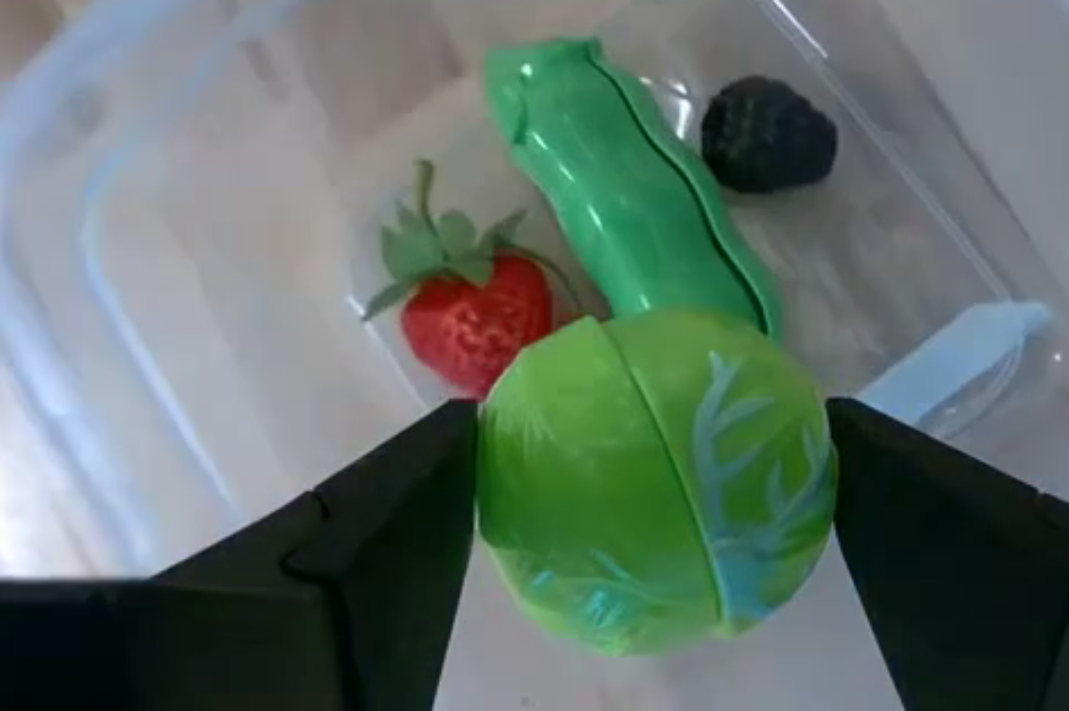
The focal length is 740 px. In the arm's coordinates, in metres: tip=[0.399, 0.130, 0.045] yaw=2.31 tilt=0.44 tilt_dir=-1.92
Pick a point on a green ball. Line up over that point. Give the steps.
Green ball: pixel (657, 478)
Where the gripper would land: (666, 438)
Error right in the picture ≈ 0.002 m
Error up in the picture ≈ -0.003 m
Picture right, in the arm's axes = (cos(yaw), sin(yaw)) = (cos(2.31), sin(2.31)) = (-0.674, 0.739)
Picture up, in the arm's axes = (-sin(yaw), cos(yaw)) = (-0.739, -0.674)
Move = error right × picture right + error up × picture up = 0.002 × (-0.674, 0.739) + (-0.003) × (-0.739, -0.674) = (0.001, 0.004) m
Target = tip + move = (0.399, 0.130) + (0.001, 0.004) = (0.400, 0.134) m
Length of the move = √(0.001² + 0.004²) = 0.004 m
Already lined up (within 0.02 m)? 0.004 < 0.02, so yes
